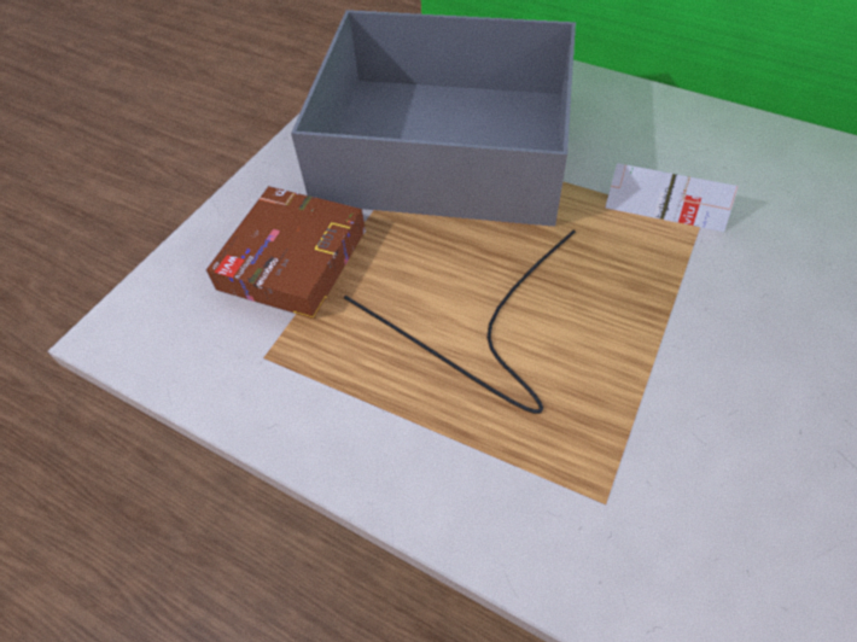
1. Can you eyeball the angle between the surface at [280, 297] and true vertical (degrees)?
1°
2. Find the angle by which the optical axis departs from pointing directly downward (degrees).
36°
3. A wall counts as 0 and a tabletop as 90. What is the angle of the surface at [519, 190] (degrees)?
0°
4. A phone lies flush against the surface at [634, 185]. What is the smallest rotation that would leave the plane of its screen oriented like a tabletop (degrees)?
52°
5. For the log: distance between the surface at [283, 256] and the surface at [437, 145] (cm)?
20.0 centimetres
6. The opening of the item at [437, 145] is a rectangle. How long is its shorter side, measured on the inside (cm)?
24.3 centimetres
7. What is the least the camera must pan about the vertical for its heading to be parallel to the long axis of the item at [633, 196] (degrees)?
68°
